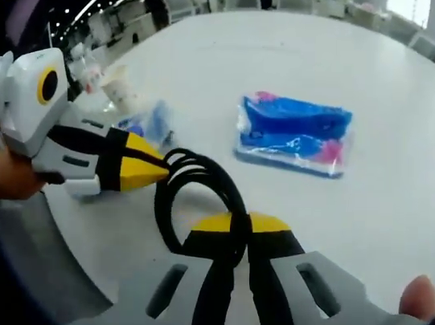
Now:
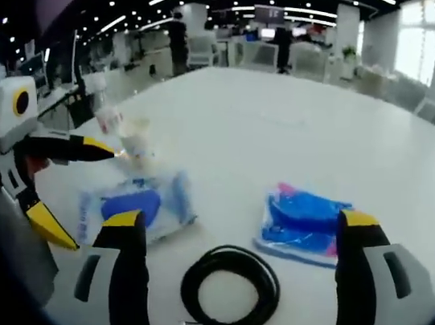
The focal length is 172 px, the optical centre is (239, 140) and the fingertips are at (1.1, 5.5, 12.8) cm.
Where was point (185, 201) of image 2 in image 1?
[163, 123]
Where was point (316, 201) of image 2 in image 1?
[299, 105]
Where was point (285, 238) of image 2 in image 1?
[267, 143]
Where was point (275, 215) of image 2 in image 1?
[253, 118]
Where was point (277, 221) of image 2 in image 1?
[256, 125]
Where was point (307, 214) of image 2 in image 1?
[289, 113]
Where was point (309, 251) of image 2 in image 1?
[297, 156]
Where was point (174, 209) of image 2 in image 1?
[154, 135]
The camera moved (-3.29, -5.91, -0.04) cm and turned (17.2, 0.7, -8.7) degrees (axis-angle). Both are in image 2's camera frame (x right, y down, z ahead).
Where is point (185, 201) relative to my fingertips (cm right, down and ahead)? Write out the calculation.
Match in image 1: (163, 123)
Lens distortion: too large to triangulate
Depth by eye ≈ 20.7 cm
Right of the camera ≈ -7.1 cm
Down from the camera ≈ 8.0 cm
From the fingertips = (right, down, depth) - fingertips = (-7.1, 8.0, 20.7) - (1.1, 5.5, 12.8) = (-8.2, 2.5, 7.9) cm
Between the fingers? no
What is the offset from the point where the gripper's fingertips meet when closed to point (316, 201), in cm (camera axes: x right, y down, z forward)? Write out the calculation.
Match in image 1: (299, 105)
Lens distortion: too large to triangulate
Depth by eye ≈ 22.5 cm
Right of the camera ≈ 11.4 cm
Down from the camera ≈ 9.2 cm
From the fingertips = (right, down, depth) - fingertips = (11.4, 9.2, 22.5) - (1.1, 5.5, 12.8) = (10.3, 3.7, 9.7) cm
Between the fingers? no
